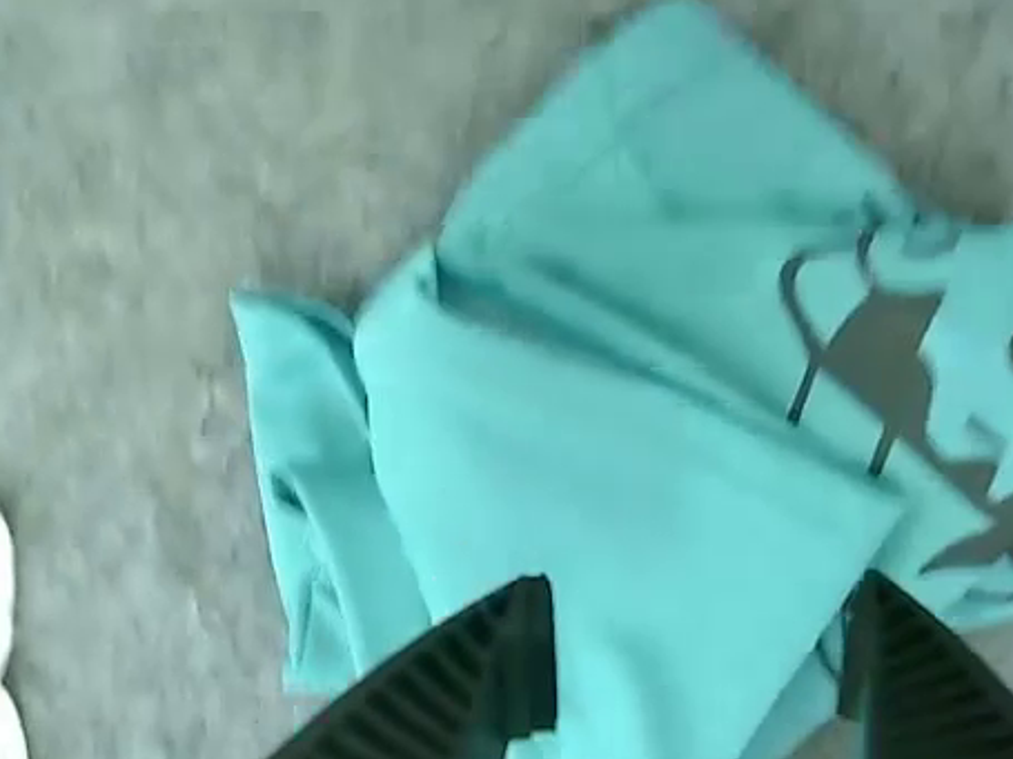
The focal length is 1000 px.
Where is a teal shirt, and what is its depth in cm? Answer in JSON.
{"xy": [660, 464], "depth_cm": 21.4}
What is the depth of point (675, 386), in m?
0.214
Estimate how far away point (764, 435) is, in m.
0.212
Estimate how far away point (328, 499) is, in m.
0.233
